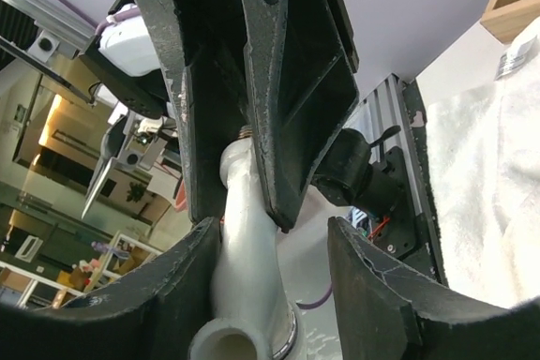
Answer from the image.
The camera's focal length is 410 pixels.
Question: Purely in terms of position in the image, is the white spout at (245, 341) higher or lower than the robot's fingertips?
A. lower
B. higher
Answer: A

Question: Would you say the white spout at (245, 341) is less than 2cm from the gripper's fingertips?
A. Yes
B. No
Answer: B

